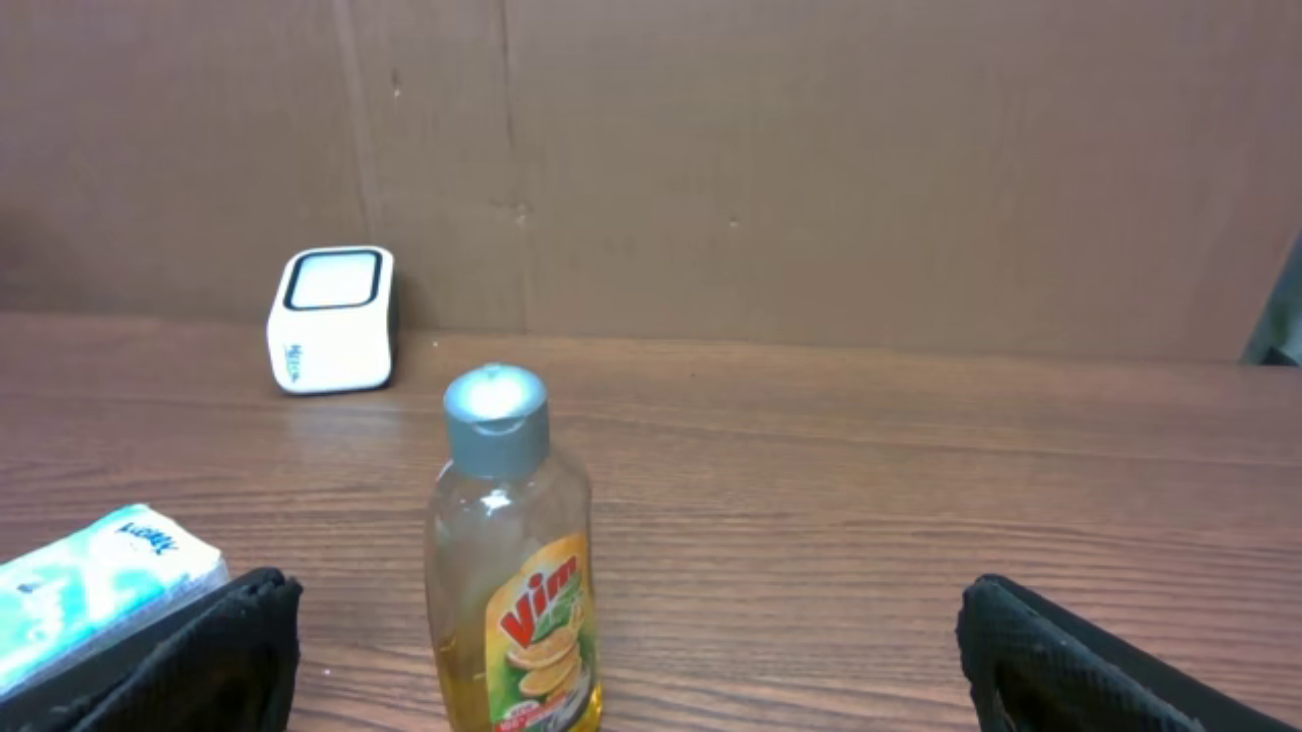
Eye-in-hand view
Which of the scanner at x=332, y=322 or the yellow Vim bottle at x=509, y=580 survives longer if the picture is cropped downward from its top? The yellow Vim bottle
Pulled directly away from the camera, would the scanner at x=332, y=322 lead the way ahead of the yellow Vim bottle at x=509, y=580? Yes
